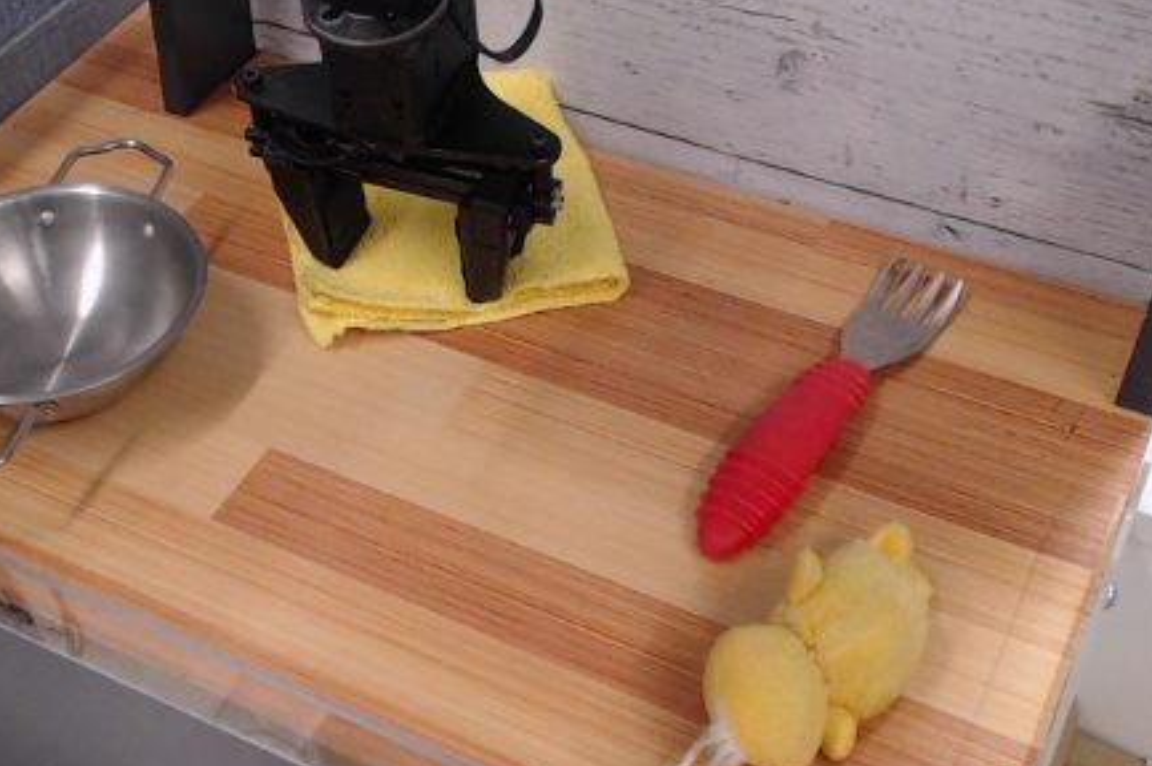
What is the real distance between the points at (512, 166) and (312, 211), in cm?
6.7
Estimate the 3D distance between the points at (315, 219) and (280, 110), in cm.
3.8
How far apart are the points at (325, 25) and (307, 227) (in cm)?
9.0
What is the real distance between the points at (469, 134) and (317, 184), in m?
0.056
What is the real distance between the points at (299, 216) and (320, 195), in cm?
1.0
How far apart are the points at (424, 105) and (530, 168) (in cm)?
4.4
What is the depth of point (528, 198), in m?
0.470
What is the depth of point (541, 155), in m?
0.454
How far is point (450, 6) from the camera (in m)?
0.453
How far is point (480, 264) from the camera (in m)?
0.485
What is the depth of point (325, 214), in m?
0.503
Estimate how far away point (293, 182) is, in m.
0.487
